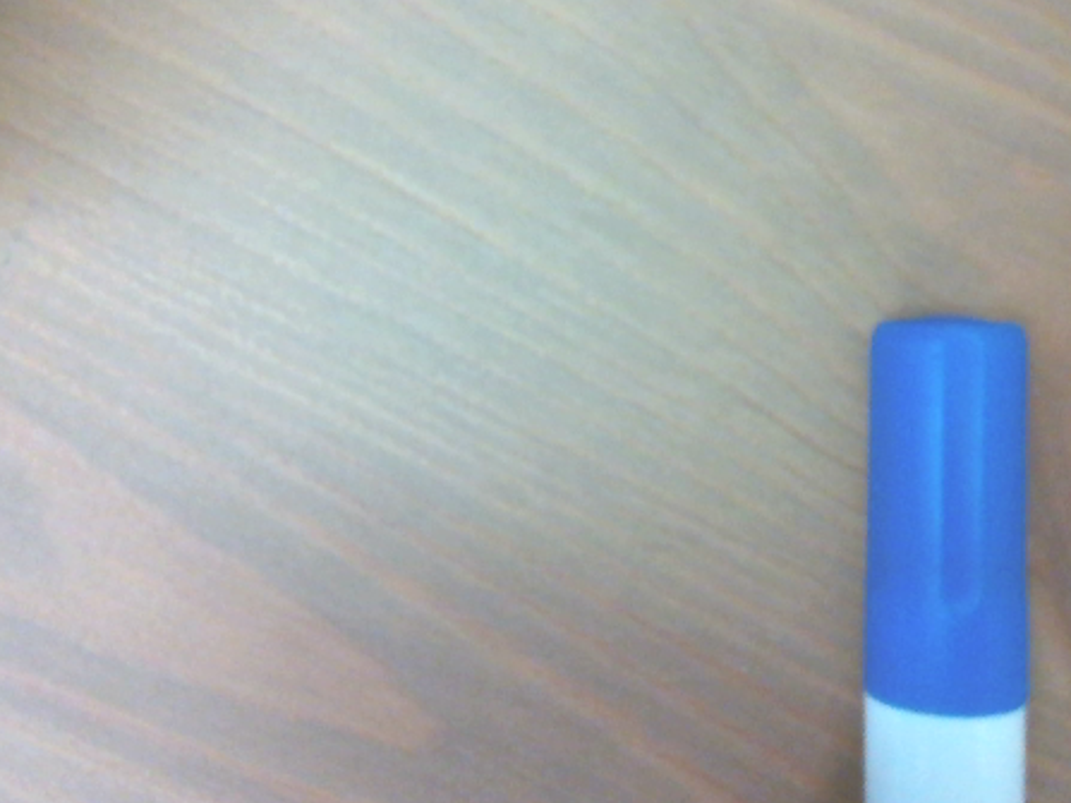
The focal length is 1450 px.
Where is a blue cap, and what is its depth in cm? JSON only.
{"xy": [950, 634], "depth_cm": 13.7}
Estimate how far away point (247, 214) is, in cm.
14.9
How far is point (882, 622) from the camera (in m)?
0.139
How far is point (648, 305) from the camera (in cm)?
15.0
